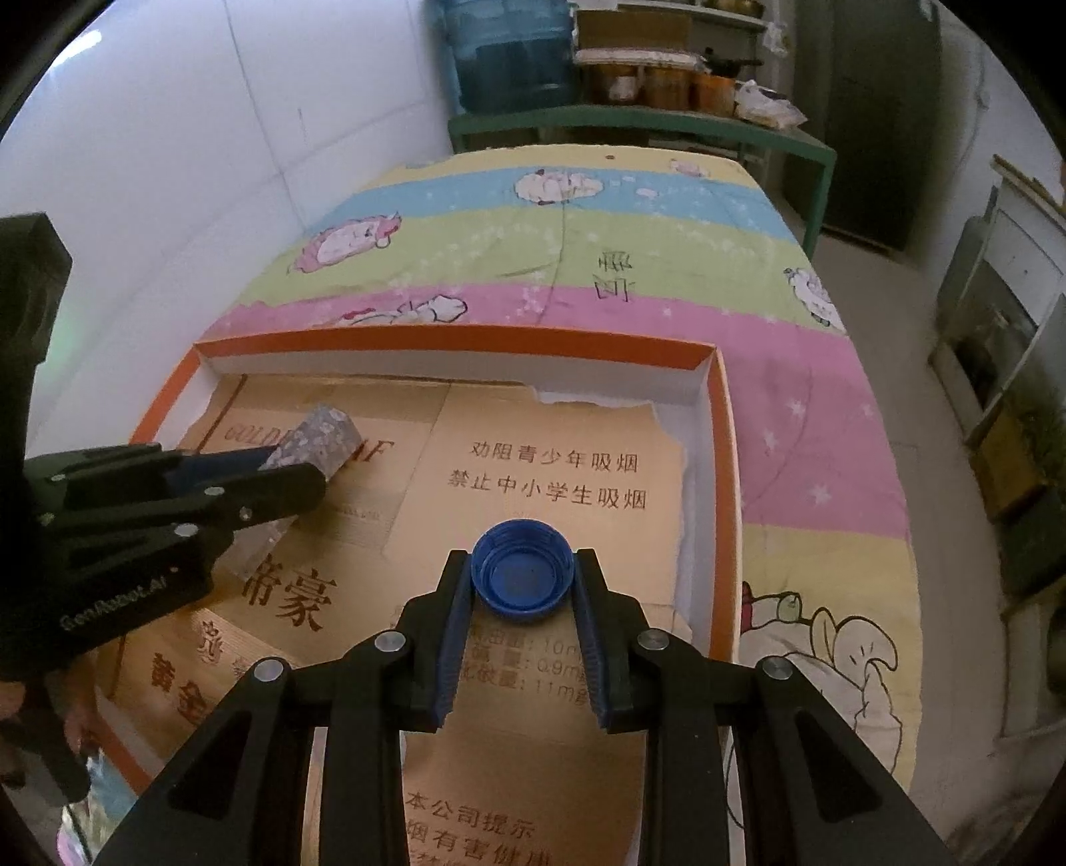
is the blue cap at (520,563) thinner than 1.5 cm across Answer: No
what depth is the blue cap at (520,563) at
Use centimetres. A rough figure will do. Answer in a sentence. Answer: It's 12 cm away.
